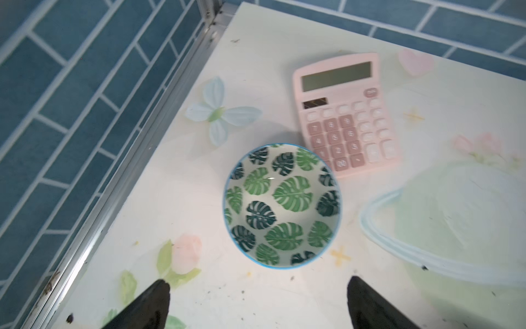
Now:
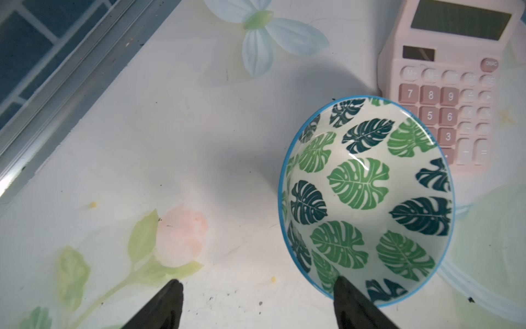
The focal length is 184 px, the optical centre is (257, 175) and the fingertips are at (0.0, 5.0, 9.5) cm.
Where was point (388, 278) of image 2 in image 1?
[307, 250]
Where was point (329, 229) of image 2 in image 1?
[279, 230]
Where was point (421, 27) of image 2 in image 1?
[310, 89]
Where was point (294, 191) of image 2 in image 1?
[249, 209]
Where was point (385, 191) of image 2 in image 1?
[311, 195]
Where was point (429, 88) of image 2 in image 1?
[329, 120]
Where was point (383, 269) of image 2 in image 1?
[306, 245]
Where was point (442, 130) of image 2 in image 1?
[348, 143]
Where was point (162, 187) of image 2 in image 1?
[172, 225]
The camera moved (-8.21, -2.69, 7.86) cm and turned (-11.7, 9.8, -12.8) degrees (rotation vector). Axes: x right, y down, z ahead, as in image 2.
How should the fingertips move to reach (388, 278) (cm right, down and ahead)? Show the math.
Match in image 1: (307, 250)
Lens distortion: small
Without the rotation = (307, 250) rotated by (11.7, -9.8, 12.8) degrees = (260, 213)
Disparity in x = 260 − 388 = -128 px
Pixels from centre = 260 − 257 = 3 px
Depth = (focal length × move right − pixels from centre × move ahead) ÷ disparity = (184 × (-8.21) − 3 × 7.86) ÷ (-128) = (-1510.64 − 23.58) ÷ (-128) = -1534.22 ÷ (-128) = 12.0 cm
Right of the camera ≈ 8.6 cm
Down from the camera ≈ 6.3 cm
From the fingertips = (right, down, depth) − fingertips = (8.6, 6.3, 12.0) − (0.0, 5.0, 9.5) = (8.6, 1.3, 2.5) cm
Between the fingers? no
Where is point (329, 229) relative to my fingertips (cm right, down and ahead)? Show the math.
Match in image 1: (279, 230)
Lens distortion: small
Without the rotation = (279, 230) rotated by (11.7, -9.8, 12.8) degrees = (239, 191)
Disparity in x = 239 − 329 = -90 px
Pixels from centre = 239 − 257 = -18 px
Depth = (focal length × move right − pixels from centre × move ahead) ÷ disparity = (184 × (-8.21) − (-18) × 7.86) ÷ (-90) = (-1510.64 − (-141.48)) ÷ (-90) = -1369.16 ÷ (-90) = 15.2 cm
Right of the camera ≈ 6.0 cm
Down from the camera ≈ 4.2 cm
From the fingertips = (right, down, depth) − fingertips = (6.0, 4.2, 15.2) − (0.0, 5.0, 9.5) = (6.0, -0.8, 5.7) cm
Between the fingers? no
